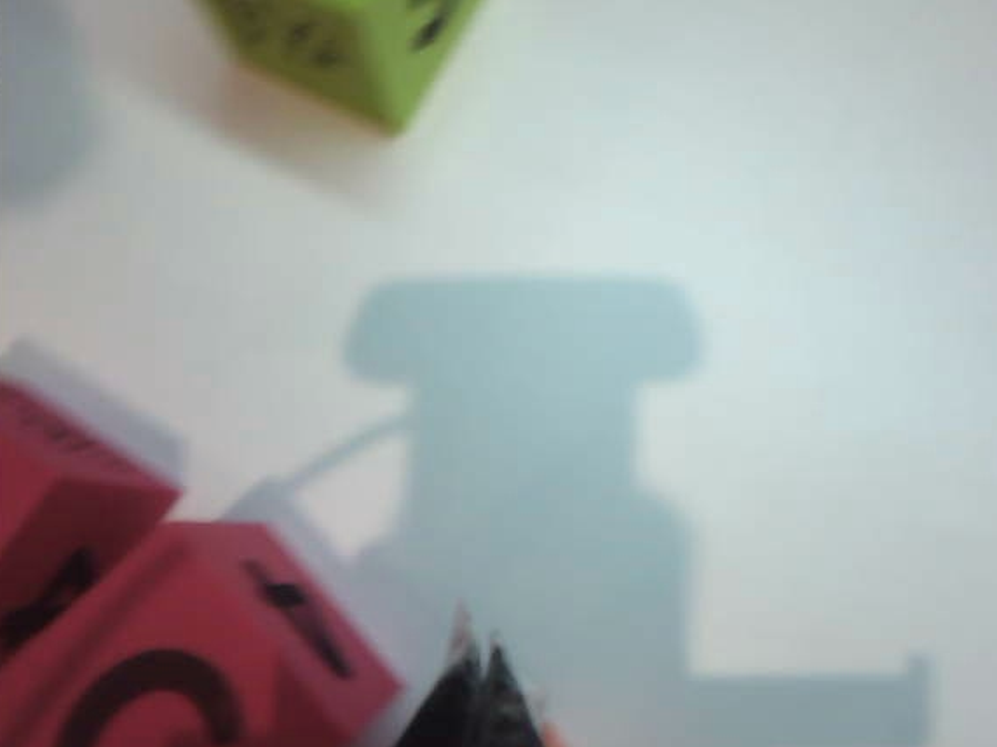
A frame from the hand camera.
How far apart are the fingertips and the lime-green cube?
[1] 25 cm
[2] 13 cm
2
